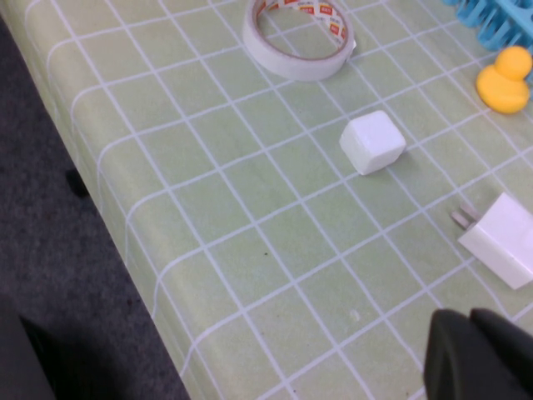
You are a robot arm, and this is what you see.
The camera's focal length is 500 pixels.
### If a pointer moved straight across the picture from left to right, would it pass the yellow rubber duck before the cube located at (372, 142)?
No

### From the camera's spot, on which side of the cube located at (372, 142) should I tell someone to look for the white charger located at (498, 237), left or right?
Right

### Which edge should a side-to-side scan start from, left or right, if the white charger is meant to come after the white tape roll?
Left

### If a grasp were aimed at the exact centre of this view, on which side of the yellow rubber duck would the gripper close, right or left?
Left

